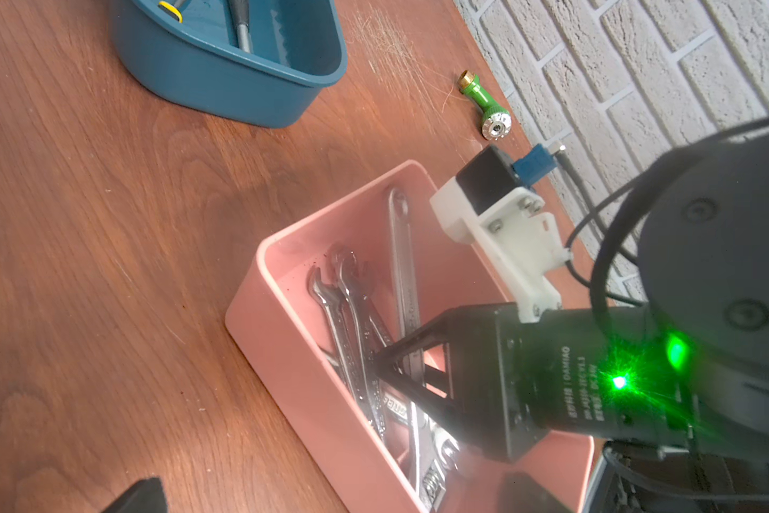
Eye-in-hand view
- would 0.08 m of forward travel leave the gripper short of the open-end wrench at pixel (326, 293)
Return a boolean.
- True
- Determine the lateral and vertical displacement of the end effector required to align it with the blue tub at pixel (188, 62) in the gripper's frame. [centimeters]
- The sideways and vertical offset from the gripper's axis to the blue tub at pixel (188, 62) is 9.3 cm to the left and 9.9 cm up.
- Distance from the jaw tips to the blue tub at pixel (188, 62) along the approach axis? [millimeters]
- The blue tub at pixel (188, 62): 193 mm.
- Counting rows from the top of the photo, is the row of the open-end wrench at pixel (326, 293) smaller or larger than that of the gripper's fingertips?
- The row number is smaller for the open-end wrench at pixel (326, 293).
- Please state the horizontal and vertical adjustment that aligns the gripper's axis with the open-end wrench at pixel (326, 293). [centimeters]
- It's 0.8 cm to the left and 4.2 cm down.
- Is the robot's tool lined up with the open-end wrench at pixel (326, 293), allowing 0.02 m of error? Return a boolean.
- False
